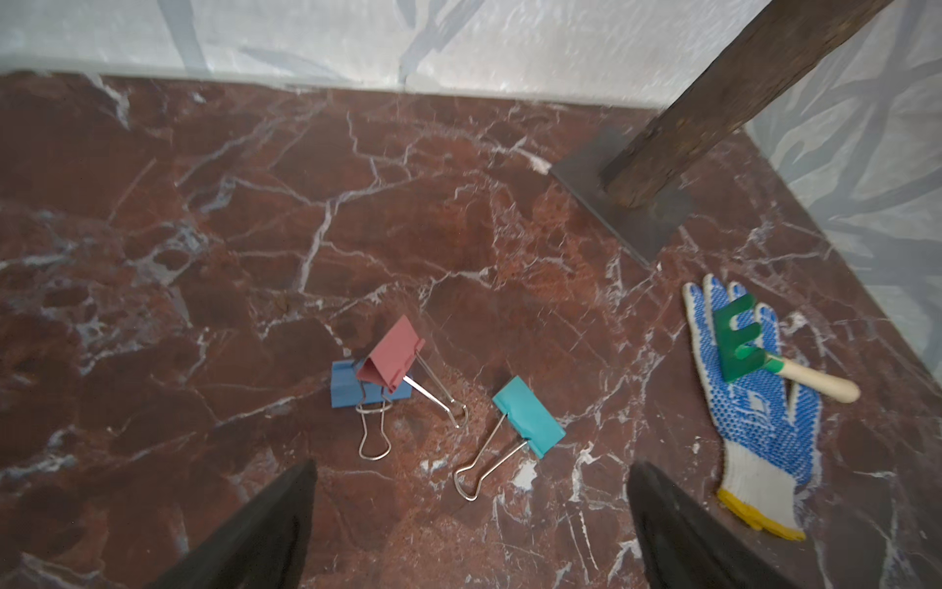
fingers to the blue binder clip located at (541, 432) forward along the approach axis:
0.104 metres
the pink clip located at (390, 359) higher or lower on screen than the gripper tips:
Higher
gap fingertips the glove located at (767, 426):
0.339 metres
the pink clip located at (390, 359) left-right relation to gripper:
Left
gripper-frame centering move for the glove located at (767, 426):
0.267 metres to the right, 0.145 metres down
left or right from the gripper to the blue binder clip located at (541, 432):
Right
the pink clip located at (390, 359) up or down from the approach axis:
Down
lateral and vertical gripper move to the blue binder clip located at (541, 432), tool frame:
0.051 metres to the right, 0.100 metres down
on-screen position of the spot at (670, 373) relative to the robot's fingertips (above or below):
Above
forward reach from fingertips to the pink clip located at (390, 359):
0.106 metres
